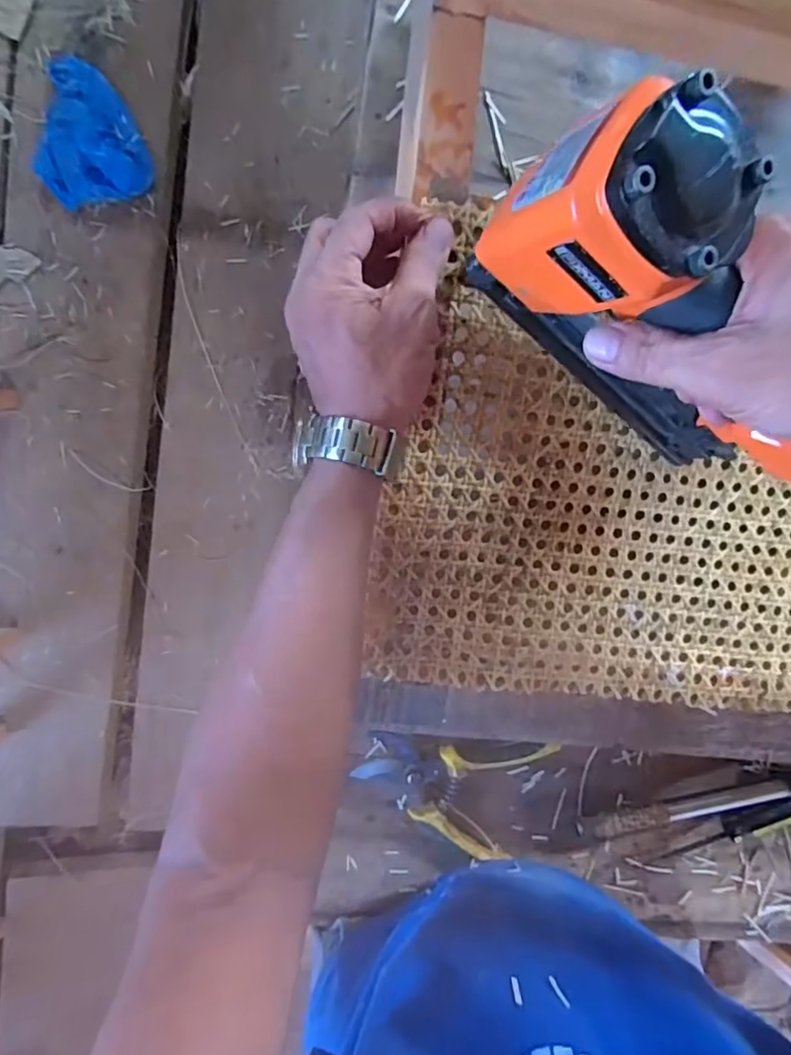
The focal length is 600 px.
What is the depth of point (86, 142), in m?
1.026
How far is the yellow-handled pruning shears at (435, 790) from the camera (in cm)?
55.2
